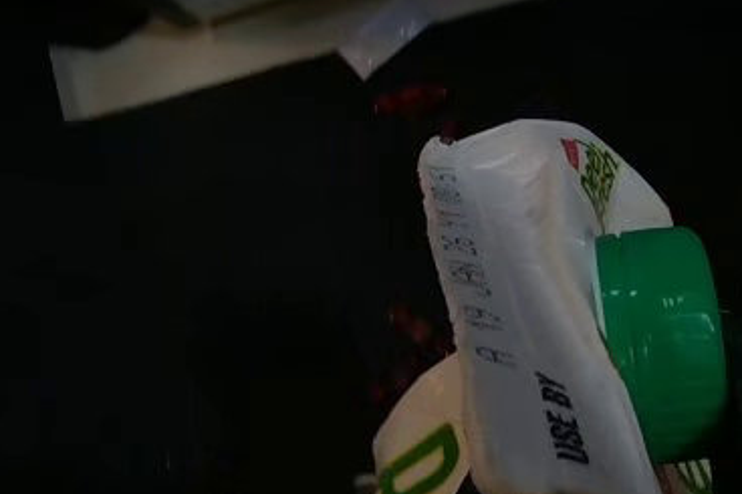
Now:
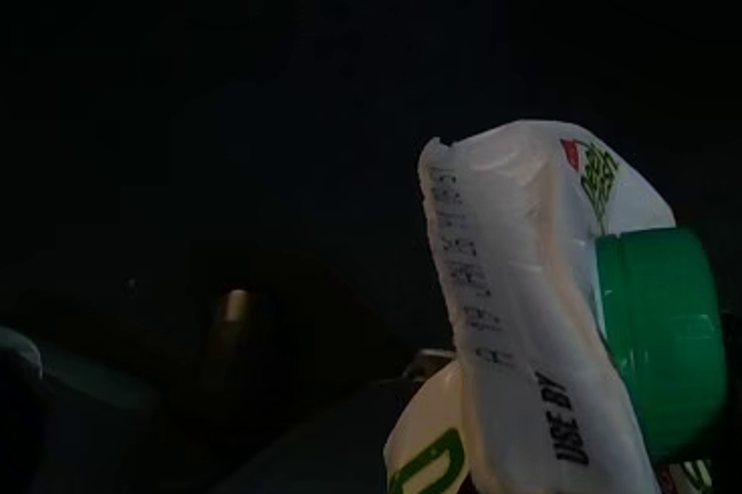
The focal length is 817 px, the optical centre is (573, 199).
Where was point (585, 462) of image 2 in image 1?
on the gripper
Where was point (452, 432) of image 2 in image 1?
on the gripper
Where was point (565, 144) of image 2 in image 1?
on the gripper
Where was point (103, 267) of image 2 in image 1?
out of view
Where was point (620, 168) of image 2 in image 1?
on the gripper
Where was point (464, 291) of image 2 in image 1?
on the gripper
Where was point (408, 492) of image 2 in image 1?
on the gripper
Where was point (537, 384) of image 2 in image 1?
on the gripper
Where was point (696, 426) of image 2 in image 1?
on the gripper
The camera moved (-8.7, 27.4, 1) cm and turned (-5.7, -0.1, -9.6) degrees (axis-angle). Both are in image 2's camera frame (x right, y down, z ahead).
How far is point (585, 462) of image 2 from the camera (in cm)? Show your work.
In image 1: it moves with the camera, so can't triangulate
Estimated depth ~ 6.7 cm
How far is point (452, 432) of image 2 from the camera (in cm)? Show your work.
In image 1: it moves with the camera, so can't triangulate
Estimated depth ~ 10.2 cm
